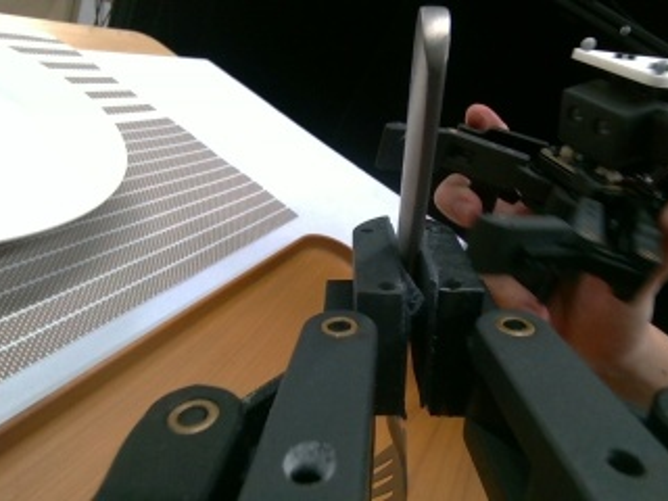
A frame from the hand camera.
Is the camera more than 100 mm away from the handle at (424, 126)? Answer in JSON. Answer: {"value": false}
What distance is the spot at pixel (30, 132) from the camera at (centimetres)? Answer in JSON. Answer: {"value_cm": 27.5}
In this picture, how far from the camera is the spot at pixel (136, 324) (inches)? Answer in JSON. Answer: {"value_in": 9.0}
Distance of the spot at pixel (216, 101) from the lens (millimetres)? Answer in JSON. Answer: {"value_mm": 502}
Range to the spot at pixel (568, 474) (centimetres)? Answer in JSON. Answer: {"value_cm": 4.7}
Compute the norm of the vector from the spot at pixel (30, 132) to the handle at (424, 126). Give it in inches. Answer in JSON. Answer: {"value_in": 11.1}
